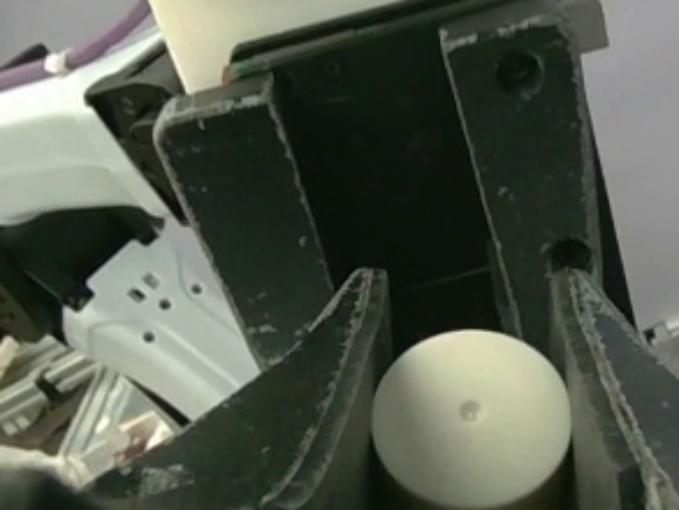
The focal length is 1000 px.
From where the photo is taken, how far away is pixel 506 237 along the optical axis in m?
0.165

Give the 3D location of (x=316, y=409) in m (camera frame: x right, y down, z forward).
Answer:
(-0.002, 0.014, 0.095)

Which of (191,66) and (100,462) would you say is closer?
(191,66)

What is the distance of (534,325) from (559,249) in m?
0.014

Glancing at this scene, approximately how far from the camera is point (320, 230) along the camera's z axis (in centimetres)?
17.3

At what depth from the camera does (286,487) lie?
74 mm

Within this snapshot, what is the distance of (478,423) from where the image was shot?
11.5 cm

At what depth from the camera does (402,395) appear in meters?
0.118

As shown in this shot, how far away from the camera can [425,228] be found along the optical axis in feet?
0.615

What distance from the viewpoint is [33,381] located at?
4.462ft

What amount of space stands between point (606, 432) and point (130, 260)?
0.459 m

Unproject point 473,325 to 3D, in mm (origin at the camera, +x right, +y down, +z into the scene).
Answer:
(27, 14, 197)

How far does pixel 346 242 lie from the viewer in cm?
18.9

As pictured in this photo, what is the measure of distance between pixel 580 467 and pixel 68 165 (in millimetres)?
345

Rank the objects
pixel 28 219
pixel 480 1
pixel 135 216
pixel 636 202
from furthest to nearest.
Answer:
pixel 636 202 → pixel 135 216 → pixel 28 219 → pixel 480 1

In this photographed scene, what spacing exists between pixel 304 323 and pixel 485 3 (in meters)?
0.063

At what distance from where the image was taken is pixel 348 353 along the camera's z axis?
0.357 ft

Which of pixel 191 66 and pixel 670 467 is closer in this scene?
pixel 670 467

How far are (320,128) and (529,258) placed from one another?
4.4 cm

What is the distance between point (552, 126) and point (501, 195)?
1.4 centimetres

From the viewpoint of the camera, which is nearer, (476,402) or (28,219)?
(476,402)

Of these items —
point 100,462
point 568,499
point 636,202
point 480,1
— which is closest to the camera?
point 568,499

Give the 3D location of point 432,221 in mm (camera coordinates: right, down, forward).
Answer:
(18, -6, 187)
